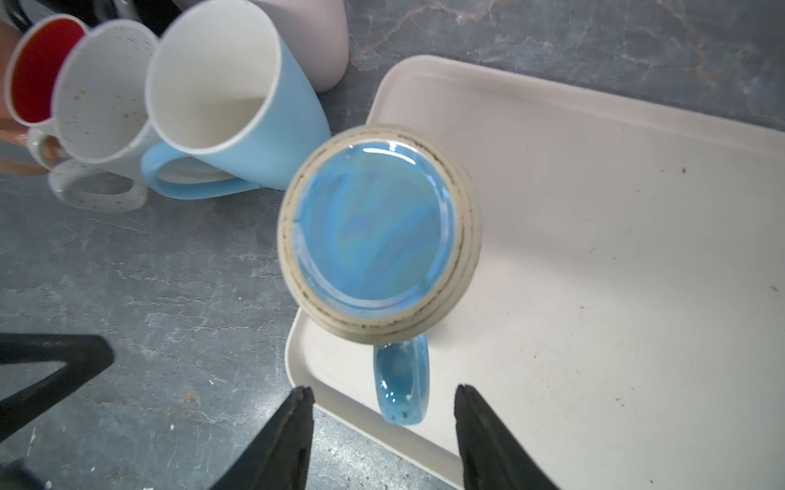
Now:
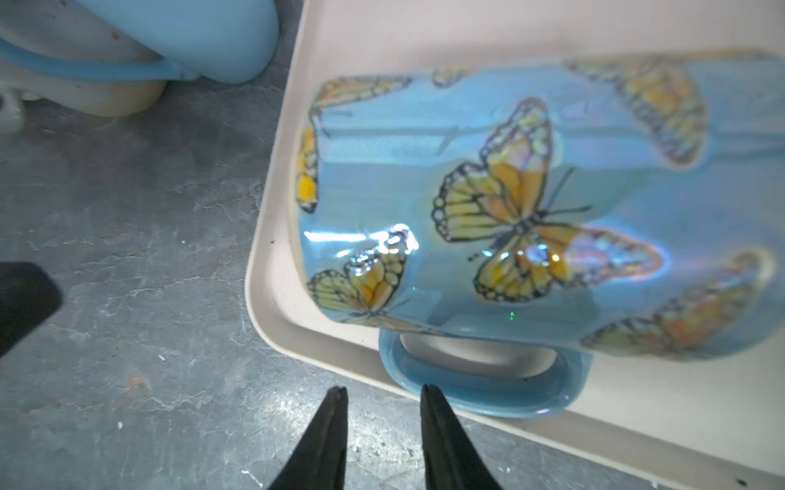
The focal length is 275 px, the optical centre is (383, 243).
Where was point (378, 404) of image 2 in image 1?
[367, 448]
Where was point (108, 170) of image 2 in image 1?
[188, 230]
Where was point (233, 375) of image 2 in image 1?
[264, 406]
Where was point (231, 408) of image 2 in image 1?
[259, 430]
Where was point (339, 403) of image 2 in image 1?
on the gripper
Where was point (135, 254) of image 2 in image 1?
[201, 299]
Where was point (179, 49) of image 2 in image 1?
[267, 184]
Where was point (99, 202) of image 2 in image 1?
[179, 253]
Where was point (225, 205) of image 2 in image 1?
[275, 277]
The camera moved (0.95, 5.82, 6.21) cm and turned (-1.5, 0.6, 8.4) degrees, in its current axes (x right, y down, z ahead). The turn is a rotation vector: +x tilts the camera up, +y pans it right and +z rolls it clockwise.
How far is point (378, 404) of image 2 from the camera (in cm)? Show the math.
Match in image 1: (367, 448)
Lens distortion: small, but non-square pixels can throw off triangulation
Depth ≈ 14.9 cm
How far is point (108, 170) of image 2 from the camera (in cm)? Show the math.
Match in image 1: (188, 230)
Lens distortion: small
Corrected for the turn = (188, 230) rotated by (1.5, -0.6, -8.4) degrees = (183, 252)
Disparity in y = 252 - 170 = 82 px
Pixels from centre = 252 - 243 = 9 px
Depth = (focal length · move down - pixels from centre · move ahead) / disparity = (275 · 5.82 - 9 · 6.21) / 82 = (1600.5 - 55.89) / 82 = 1544.61 / 82 = 18.8 cm
